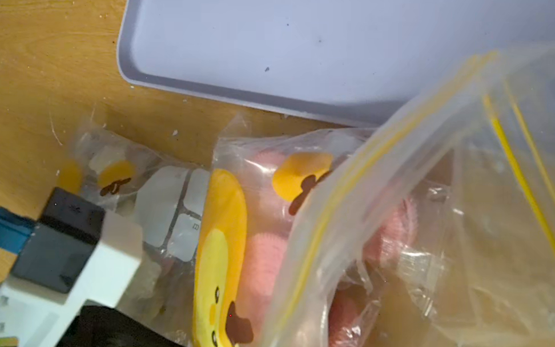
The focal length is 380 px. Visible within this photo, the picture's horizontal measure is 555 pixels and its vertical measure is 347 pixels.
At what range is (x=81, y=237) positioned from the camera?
140mm

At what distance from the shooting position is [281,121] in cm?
24.4

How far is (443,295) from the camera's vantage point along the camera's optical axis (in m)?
0.188

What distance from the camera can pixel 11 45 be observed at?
1.608ft

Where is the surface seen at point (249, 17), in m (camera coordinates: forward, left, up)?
(0.265, 0.020, 0.100)

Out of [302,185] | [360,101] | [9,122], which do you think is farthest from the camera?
[9,122]

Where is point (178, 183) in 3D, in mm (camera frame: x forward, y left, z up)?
(249, 66, -6)

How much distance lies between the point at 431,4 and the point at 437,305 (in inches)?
5.44

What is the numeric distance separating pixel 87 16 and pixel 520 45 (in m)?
0.387

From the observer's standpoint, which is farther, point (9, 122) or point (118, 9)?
point (9, 122)

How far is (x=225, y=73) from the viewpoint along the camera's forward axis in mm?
271

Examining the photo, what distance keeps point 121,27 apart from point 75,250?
0.806 feet

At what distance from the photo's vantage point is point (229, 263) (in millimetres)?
174

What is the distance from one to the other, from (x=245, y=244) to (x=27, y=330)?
0.096m

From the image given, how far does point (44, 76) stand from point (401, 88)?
0.409m

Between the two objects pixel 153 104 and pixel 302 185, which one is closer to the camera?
pixel 302 185

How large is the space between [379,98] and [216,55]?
0.127m

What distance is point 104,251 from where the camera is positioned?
142 millimetres

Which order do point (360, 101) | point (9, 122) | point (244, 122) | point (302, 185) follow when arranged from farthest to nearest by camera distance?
point (9, 122) → point (244, 122) → point (360, 101) → point (302, 185)

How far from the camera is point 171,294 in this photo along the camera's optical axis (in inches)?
9.32

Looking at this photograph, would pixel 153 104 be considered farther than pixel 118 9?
No

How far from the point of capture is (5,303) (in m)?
0.145

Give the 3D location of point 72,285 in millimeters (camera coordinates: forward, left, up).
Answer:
(144, 81, -41)
